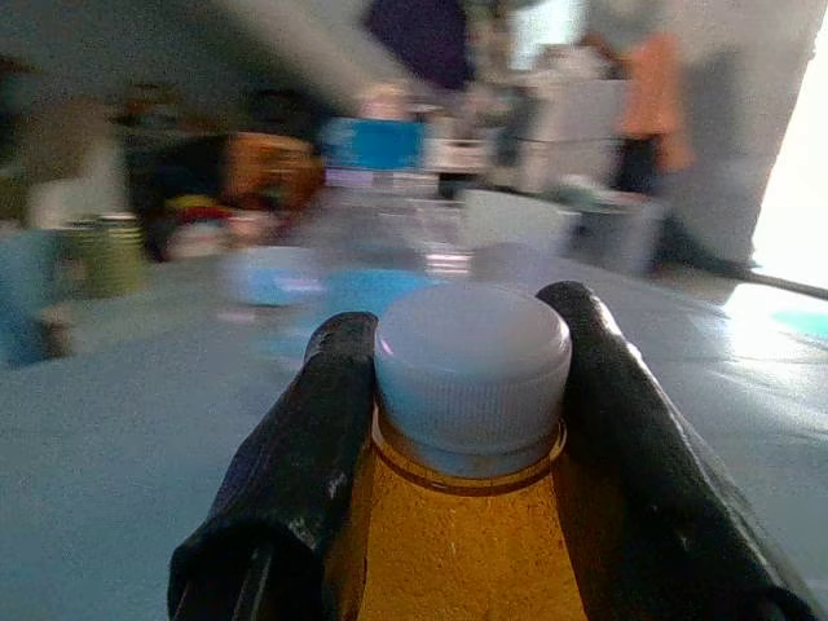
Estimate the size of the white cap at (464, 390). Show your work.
Actual span ≈ 3.1 cm
Endpoints: (451, 473), (483, 284)
Apparent span = √((483 − 451)² + (473 − 284)²) = 192 px
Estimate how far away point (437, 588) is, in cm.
8.0
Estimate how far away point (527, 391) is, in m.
0.068
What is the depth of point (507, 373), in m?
0.067
